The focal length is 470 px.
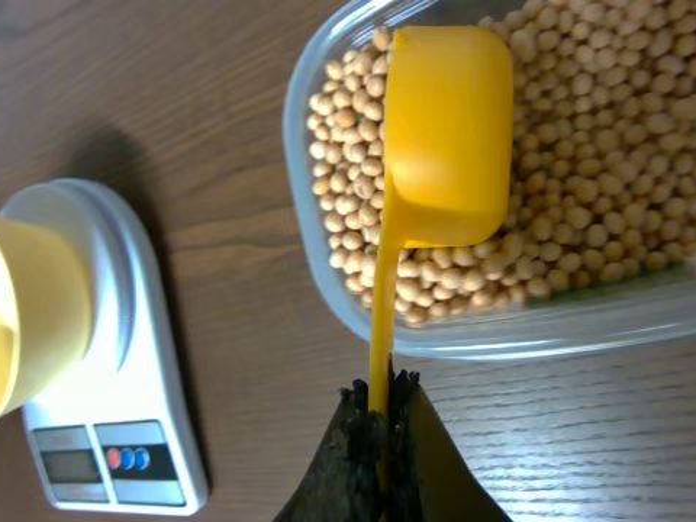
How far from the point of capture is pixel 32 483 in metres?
0.39

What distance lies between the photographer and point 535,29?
5.71 inches

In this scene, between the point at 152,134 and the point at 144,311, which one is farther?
the point at 152,134

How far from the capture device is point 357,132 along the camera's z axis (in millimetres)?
161

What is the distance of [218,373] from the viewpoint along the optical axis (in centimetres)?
28.5

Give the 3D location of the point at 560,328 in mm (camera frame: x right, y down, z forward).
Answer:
(57, 18, 124)

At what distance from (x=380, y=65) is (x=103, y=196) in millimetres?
214

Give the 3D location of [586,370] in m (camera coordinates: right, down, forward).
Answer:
(0.097, 0.044, 0.186)

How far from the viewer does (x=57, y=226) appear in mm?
283

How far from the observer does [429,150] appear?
116mm

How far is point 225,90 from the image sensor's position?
27.0cm

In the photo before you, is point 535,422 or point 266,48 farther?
point 266,48

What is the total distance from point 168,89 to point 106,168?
0.251ft

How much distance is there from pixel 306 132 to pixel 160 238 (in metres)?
0.18

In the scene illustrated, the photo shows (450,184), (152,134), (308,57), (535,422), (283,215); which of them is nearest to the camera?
(450,184)

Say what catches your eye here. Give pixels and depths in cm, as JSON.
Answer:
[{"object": "tub", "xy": [563, 341], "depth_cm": 12.4}, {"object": "soybeans", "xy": [635, 161], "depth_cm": 13.7}, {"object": "yellow plastic scoop", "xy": [447, 139], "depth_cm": 11.6}]

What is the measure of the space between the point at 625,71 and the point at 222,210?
21.1 centimetres

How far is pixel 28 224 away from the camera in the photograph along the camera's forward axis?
0.28m
